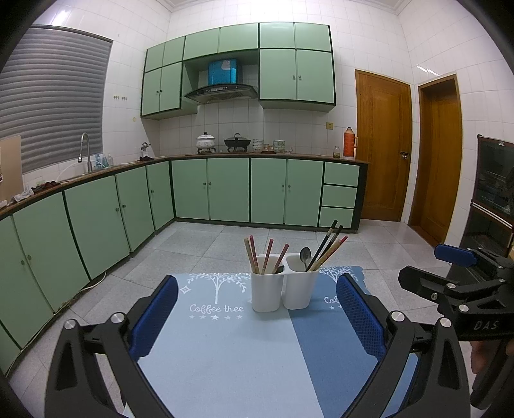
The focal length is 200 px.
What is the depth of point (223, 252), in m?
1.664
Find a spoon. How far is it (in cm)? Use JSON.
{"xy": [305, 251], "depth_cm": 44.4}
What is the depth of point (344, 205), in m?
1.893
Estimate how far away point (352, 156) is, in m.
1.834
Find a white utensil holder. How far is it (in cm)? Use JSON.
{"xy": [266, 286], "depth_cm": 39.6}
